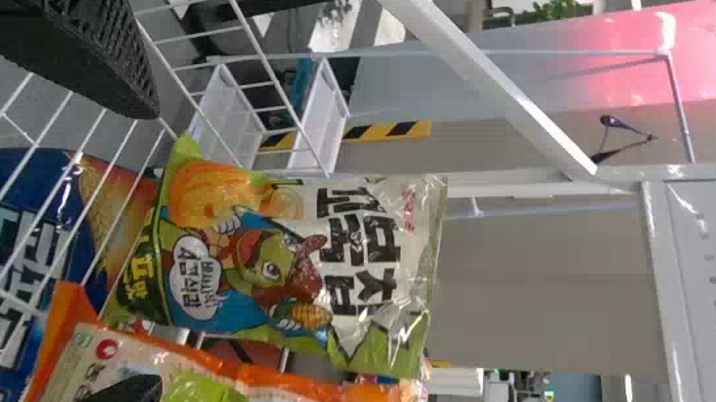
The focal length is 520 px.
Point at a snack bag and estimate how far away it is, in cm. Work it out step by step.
Pixel: (304, 266)
Edges: (143, 232), (432, 280)
Apparent size = sqrt((432 - 143)^2 + (280 - 232)^2) = 293 px
Actual size: about 19.6 cm
Distance from the camera = focal length * actual size / apparent size = 520 * 19.6 / 293 = 34.8 cm
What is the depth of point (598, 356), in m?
1.905
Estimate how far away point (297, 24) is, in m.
2.680
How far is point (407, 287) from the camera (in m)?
0.347
